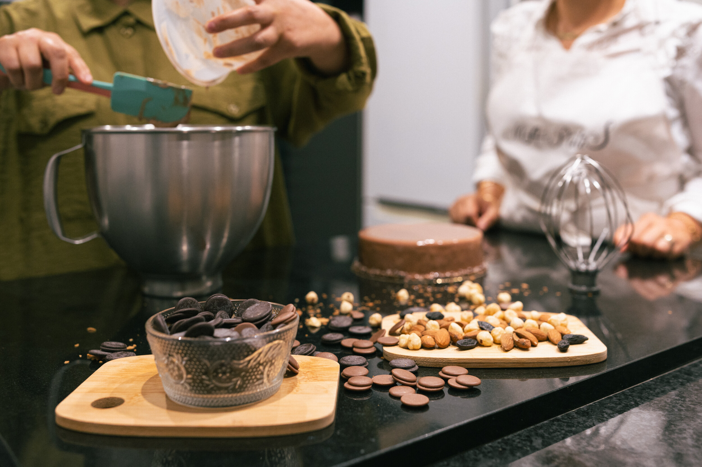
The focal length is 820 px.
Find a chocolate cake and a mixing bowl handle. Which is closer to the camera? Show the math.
Chocolate cake: pixel (420, 252), depth ≈ 104.2 cm
Mixing bowl handle: pixel (54, 200), depth ≈ 93.6 cm
Depths: 93.6 < 104.2
Closer: mixing bowl handle
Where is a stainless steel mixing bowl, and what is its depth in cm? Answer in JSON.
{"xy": [174, 198], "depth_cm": 87.9}
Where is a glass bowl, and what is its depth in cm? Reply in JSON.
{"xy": [222, 364], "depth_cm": 64.5}
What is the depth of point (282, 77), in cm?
134.4
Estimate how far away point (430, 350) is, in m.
0.776
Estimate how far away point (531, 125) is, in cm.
135.4
